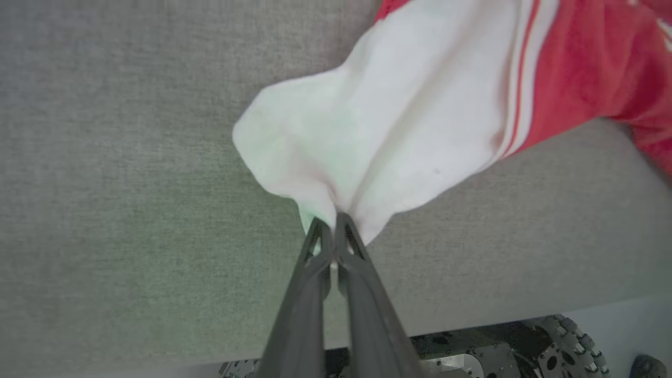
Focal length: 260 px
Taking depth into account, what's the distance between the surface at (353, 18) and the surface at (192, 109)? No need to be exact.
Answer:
3 inches
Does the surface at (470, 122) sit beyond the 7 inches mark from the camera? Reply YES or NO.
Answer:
NO
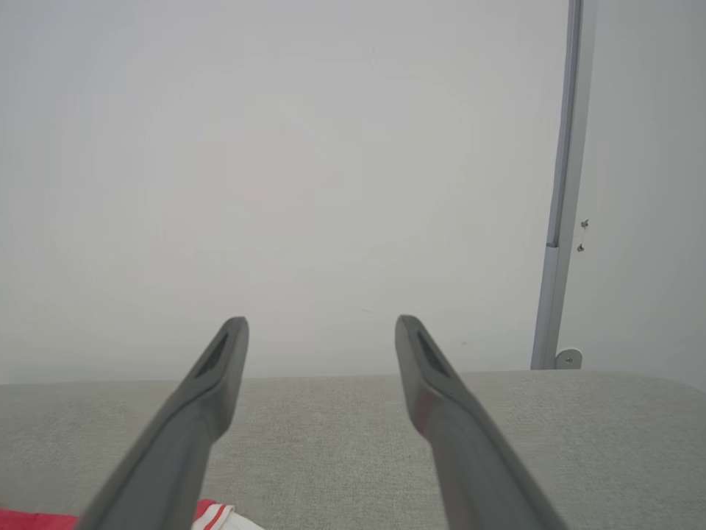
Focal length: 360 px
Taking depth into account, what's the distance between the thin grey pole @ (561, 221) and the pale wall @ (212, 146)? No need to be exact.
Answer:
22 inches
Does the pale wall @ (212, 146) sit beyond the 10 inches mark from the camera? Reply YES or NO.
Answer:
YES
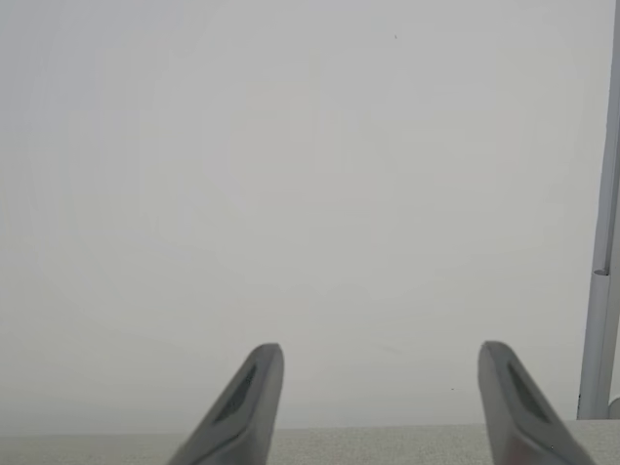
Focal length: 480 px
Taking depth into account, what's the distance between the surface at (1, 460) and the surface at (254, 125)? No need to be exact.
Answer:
17 inches
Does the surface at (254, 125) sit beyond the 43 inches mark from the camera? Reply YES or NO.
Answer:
NO
